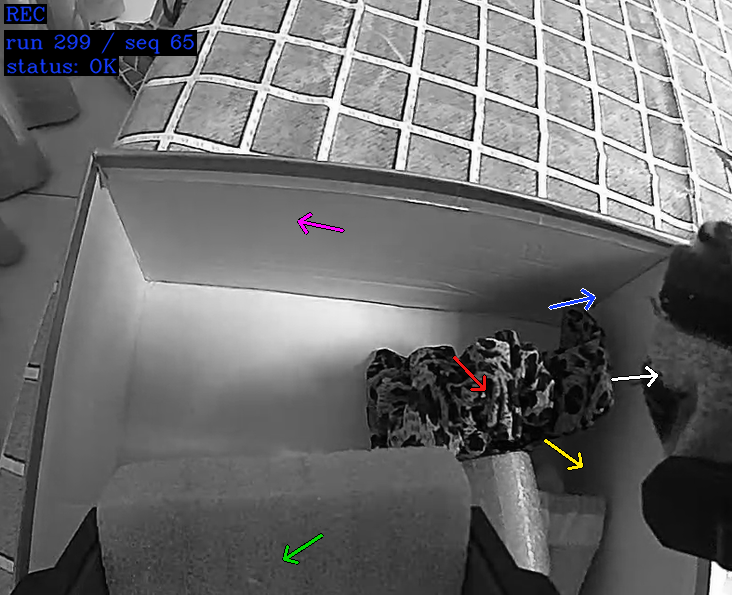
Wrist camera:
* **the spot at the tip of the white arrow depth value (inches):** 4.0
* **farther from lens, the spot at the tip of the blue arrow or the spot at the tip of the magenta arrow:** spot at the tip of the blue arrow
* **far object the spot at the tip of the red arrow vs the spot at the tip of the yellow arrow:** spot at the tip of the yellow arrow
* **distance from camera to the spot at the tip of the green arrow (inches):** 3.6
